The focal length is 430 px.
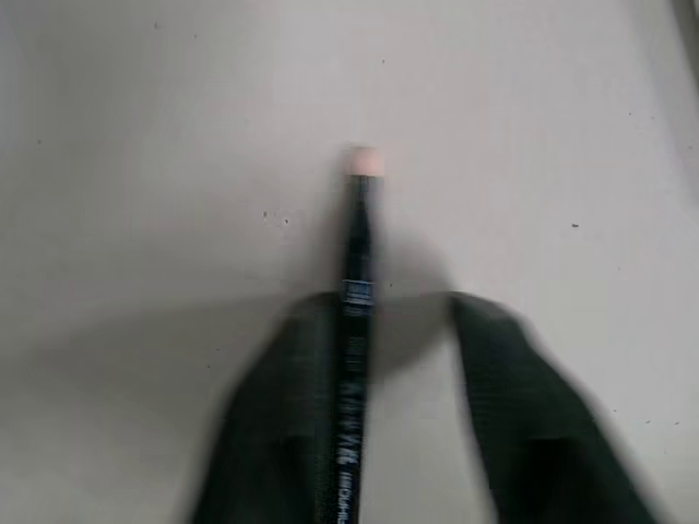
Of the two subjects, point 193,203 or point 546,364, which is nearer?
point 546,364

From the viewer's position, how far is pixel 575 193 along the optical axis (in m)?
0.105

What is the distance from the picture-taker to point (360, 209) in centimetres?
9.9

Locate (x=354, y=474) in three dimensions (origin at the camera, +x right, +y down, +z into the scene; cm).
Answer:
(0.0, 4.6, 9.4)

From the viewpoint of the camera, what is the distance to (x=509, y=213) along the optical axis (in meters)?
0.103

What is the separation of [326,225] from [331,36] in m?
0.042

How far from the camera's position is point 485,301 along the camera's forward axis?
8.8 centimetres

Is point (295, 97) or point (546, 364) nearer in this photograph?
point (546, 364)

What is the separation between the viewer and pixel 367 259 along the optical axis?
97mm

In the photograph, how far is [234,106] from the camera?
0.309 feet

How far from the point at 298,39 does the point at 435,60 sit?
31mm

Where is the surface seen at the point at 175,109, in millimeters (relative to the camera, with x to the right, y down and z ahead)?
(-39, -34, 94)

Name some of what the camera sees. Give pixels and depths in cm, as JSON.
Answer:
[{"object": "pen", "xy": [352, 361], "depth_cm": 9.1}]

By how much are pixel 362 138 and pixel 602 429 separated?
7.2cm

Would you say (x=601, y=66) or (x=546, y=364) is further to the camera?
(x=601, y=66)

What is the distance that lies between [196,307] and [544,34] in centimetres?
10.3

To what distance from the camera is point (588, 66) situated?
10.1cm

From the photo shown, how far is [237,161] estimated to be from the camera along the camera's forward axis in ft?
0.314
